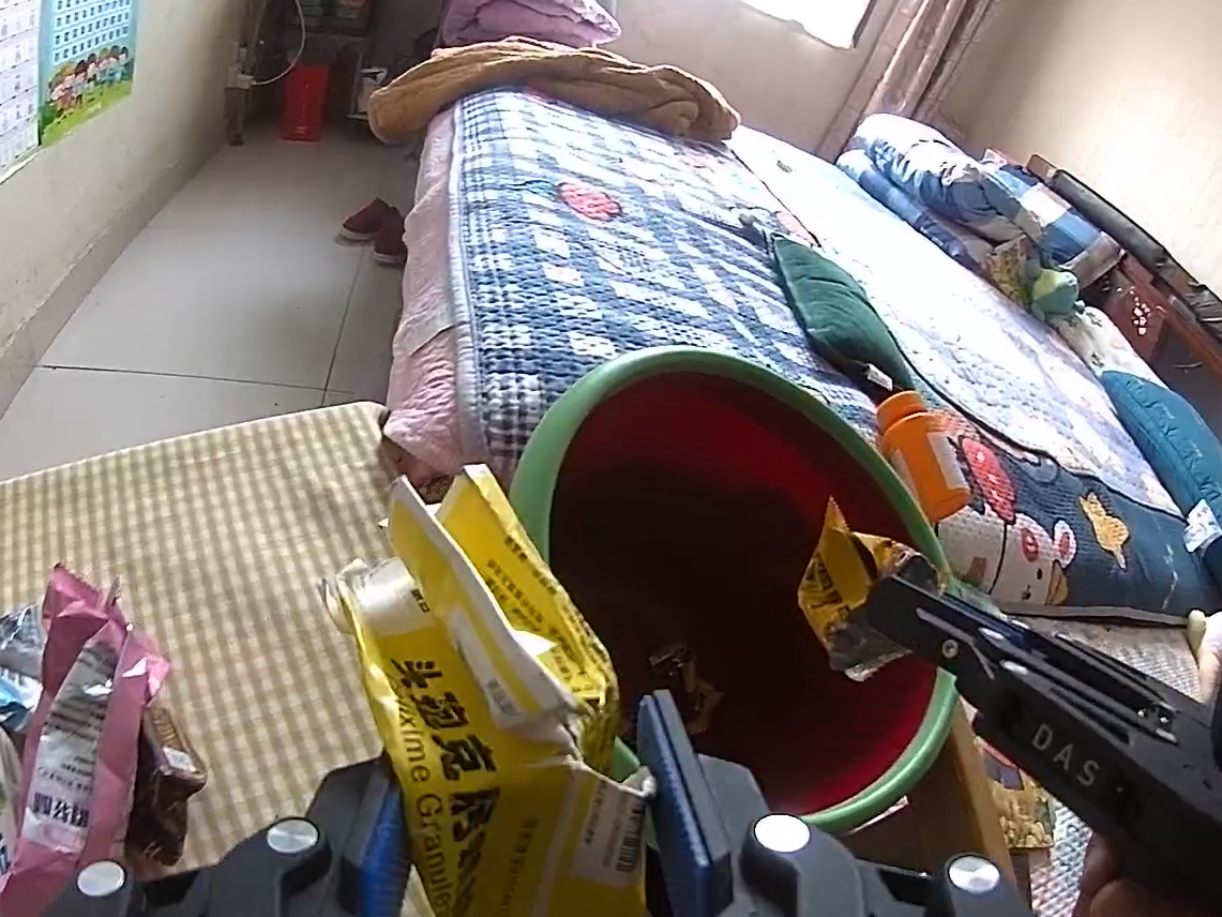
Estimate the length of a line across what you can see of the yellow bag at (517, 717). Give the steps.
Actual size: about 3.7 cm
Opposite edges: (390, 757), (615, 687)
Apparent size = sqrt((615 - 390)^2 + (757 - 687)^2) = 236 px
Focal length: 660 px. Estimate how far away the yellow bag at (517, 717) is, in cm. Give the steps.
Depth = focal length * actual size / apparent size = 660 * 3.7 / 236 = 10.3 cm
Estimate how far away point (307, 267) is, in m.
1.32
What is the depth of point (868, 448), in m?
0.34
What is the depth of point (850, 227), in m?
1.12
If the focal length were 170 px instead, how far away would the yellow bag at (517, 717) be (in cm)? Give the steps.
Depth = focal length * actual size / apparent size = 170 * 3.7 / 236 = 2.7 cm
